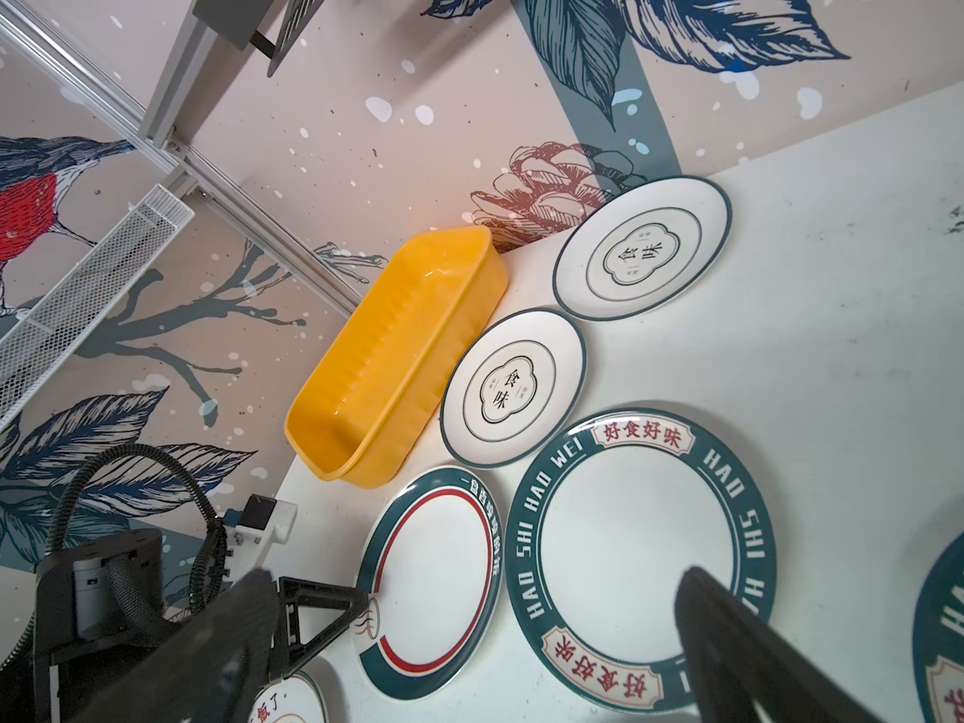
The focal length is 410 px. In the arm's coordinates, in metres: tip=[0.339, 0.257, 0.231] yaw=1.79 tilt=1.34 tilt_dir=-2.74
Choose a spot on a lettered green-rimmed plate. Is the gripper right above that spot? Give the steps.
Lettered green-rimmed plate: pixel (638, 550)
Going straight down, the gripper lands at: (721, 709)
Error right in the picture ≈ -0.019 m
Error up in the picture ≈ 0.081 m
Picture right, in the arm's axes = (cos(yaw), sin(yaw)) = (cos(1.79), sin(1.79)) = (-0.217, 0.976)
Picture up, in the arm's axes = (-sin(yaw), cos(yaw)) = (-0.976, -0.217)
Move = error right · picture right + error up · picture up = -0.019 · (-0.217, 0.976) + 0.081 · (-0.976, -0.217) = (-0.075, -0.036) m
New position = tip + move = (0.339, 0.257) + (-0.075, -0.036) = (0.264, 0.221) m
Distance to move = √((-0.075)² + (-0.036)²) = 0.083 m
Lined up (within 0.02 m)? 0.083 ≥ 0.02, so no
